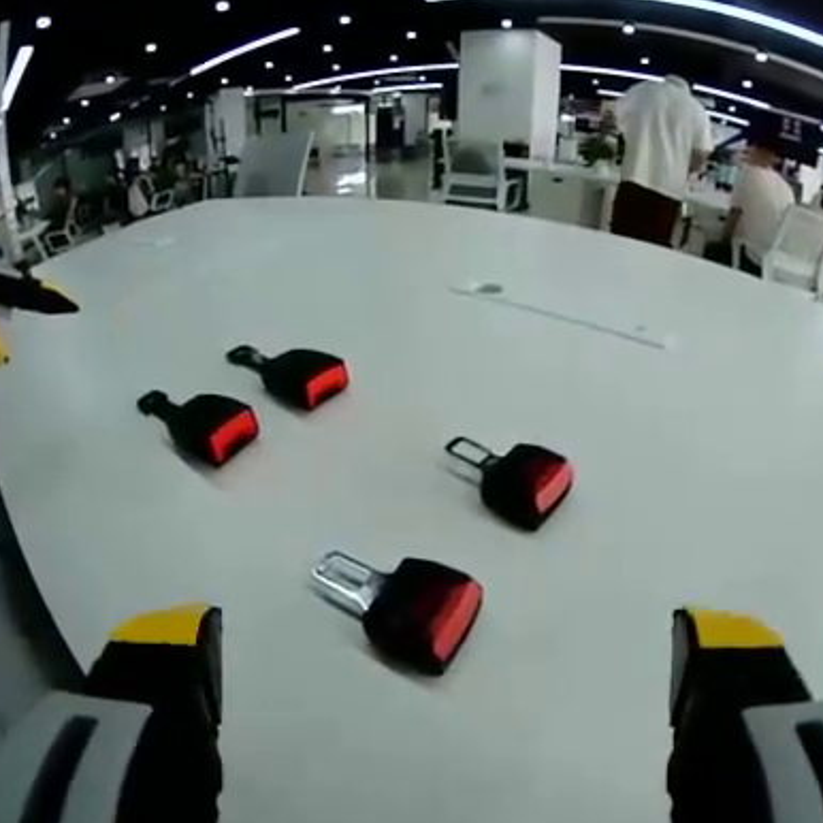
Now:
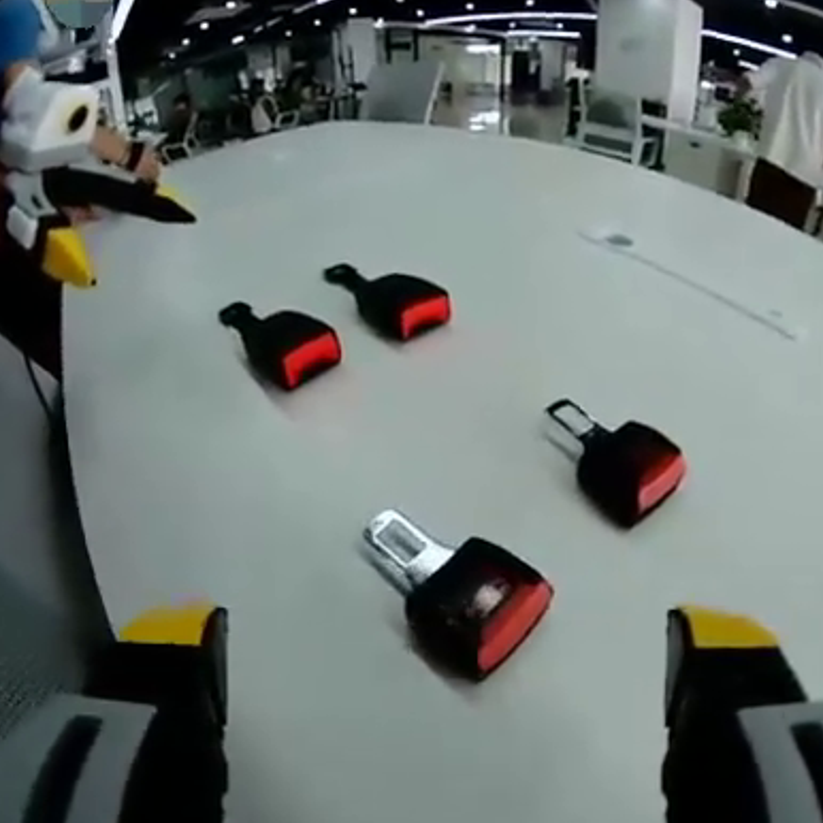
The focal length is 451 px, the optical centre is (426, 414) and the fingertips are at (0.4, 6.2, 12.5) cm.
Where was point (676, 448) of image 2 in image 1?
[562, 458]
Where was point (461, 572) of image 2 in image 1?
[404, 588]
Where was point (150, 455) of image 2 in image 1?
[99, 538]
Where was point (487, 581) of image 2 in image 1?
[429, 591]
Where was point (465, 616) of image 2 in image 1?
[415, 623]
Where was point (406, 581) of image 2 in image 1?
[357, 607]
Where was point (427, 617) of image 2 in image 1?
[383, 631]
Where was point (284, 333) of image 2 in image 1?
[205, 415]
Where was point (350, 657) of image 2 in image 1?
[323, 677]
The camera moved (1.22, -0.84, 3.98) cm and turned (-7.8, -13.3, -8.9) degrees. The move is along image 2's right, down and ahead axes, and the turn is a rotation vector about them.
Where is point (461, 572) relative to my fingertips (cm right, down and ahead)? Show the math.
Same point in image 1: (404, 588)
Lens distortion: small
Without the rotation = (404, 588) rotated by (7.8, 13.3, 8.9) degrees = (487, 525)
Parallax in y = 525 - 572 = -47 px
Pixels from centre = 525 - 414 = 111 px
Depth = (focal length * move down - pixels from centre * move ahead) / parallax = (451 * (-0.84) - 111 * 3.98) / (-47) = (-378.84 - 441.78) / (-47) = -820.62 / (-47) = 17.5 cm
Right of the camera ≈ 1.4 cm
Down from the camera ≈ 6.4 cm
Offset = (right, down, depth) - fingertips = (1.4, 6.4, 17.5) - (0.4, 6.2, 12.5) = (1.0, 0.2, 5.0) cm
Between the fingers? no
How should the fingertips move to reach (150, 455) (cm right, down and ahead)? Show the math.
Same point in image 1: (99, 538)
Lens distortion: too large to triangulate
Estimated depth ≈ 25.6 cm
Right of the camera ≈ -18.2 cm
Down from the camera ≈ 2.7 cm
Offset = (right, down, depth) - fingertips = (-18.2, 2.7, 25.6) - (0.4, 6.2, 12.5) = (-18.6, -3.5, 13.1) cm
Between the fingers? no
